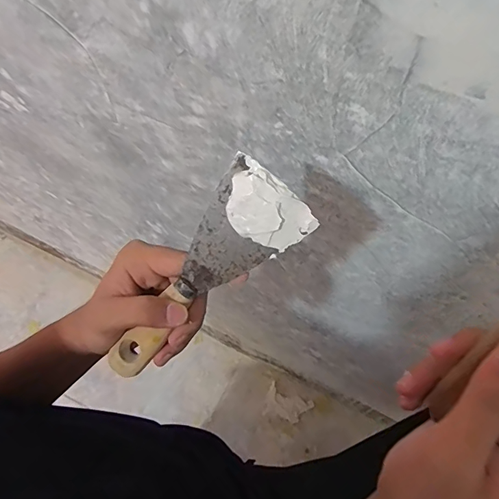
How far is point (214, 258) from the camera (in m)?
0.299
